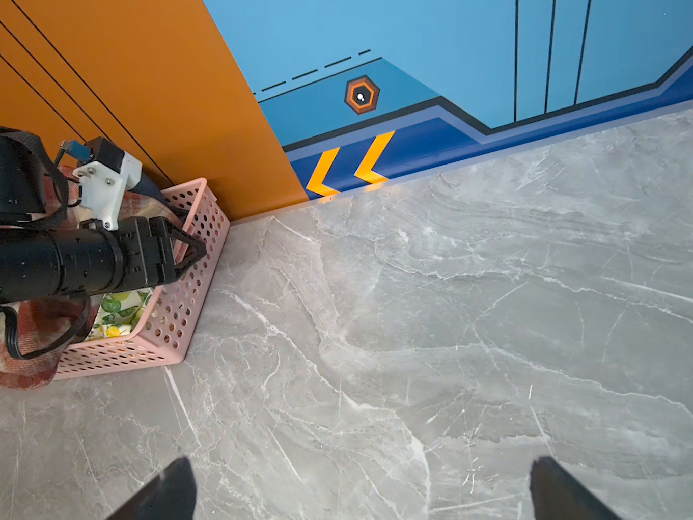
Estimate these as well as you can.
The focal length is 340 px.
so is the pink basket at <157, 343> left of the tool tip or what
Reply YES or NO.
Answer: YES
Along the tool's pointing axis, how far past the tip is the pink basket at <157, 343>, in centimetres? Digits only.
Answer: 26.3
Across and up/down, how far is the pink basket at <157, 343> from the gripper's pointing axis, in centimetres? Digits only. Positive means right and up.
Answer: (-23.1, -15.2)
